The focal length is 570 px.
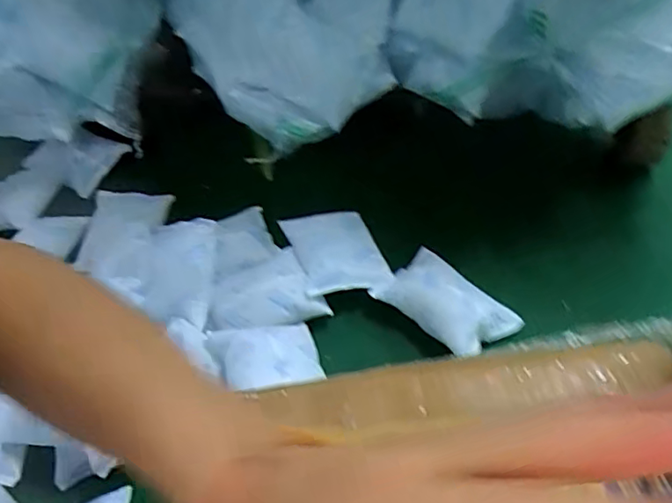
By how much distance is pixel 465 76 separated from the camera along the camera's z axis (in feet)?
2.307

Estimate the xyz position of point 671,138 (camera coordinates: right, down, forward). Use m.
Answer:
(0.494, -0.166, 0.840)

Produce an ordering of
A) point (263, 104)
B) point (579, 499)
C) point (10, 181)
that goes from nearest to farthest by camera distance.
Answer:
1. point (579, 499)
2. point (263, 104)
3. point (10, 181)

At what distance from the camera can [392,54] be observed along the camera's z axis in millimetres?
755

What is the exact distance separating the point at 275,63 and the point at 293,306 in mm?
302

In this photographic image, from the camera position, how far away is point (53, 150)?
932 mm

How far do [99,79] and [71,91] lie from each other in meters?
0.043

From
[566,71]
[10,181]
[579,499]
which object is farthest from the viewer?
[10,181]

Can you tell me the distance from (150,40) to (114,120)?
0.132 metres

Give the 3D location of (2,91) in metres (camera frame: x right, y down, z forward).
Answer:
(-0.466, -0.224, 0.796)

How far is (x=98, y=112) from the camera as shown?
83.6 centimetres

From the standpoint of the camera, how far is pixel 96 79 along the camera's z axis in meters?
0.823

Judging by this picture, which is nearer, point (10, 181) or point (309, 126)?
point (309, 126)

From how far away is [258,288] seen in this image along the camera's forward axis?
28.94 inches

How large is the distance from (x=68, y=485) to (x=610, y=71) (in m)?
0.772

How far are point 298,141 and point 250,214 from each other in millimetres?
128

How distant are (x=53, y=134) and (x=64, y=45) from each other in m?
0.138

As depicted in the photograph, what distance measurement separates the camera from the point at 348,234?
2.592 feet

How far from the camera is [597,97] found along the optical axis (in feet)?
2.213

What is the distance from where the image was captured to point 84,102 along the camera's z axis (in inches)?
32.94

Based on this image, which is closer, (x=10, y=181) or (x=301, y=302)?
(x=301, y=302)

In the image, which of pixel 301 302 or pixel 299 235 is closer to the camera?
pixel 301 302

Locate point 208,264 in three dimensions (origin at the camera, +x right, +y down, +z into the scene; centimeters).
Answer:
(-17.0, 1.7, 75.8)
